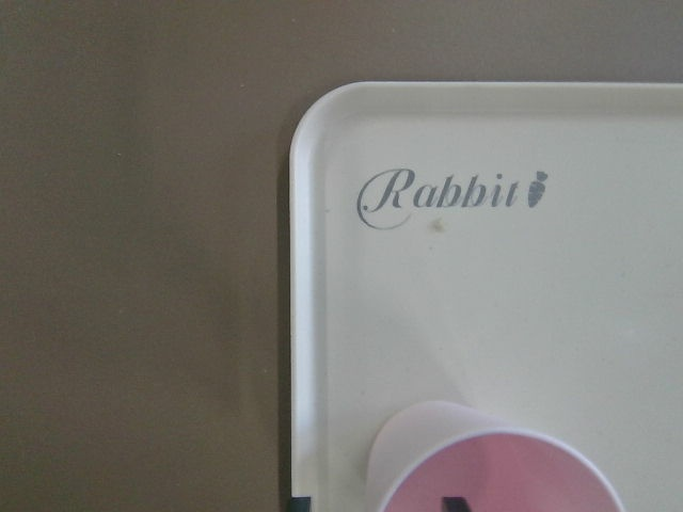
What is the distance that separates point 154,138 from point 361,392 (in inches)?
5.77

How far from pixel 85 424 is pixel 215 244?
9.5 cm

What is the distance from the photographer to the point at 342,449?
0.217 meters

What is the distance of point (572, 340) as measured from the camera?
0.224 meters

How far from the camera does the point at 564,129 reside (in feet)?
0.757

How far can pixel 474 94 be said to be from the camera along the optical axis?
22.5 centimetres

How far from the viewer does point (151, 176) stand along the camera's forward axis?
22.3 cm

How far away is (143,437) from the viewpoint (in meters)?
0.215

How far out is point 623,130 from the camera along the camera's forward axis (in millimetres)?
232

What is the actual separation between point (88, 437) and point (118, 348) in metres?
0.040

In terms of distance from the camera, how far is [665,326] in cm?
22.7

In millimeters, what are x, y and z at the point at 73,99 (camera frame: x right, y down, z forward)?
(-121, -72, 223)

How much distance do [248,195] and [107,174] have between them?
2.49 inches

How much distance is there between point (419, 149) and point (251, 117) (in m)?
0.078

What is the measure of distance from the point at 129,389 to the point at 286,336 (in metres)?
0.072

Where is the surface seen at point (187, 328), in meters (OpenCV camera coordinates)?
(-0.068, 0.030, 0.219)

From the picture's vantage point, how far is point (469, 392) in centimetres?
22.1

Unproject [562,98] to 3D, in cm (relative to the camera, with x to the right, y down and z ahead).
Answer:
(10.1, -7.4, 22.8)
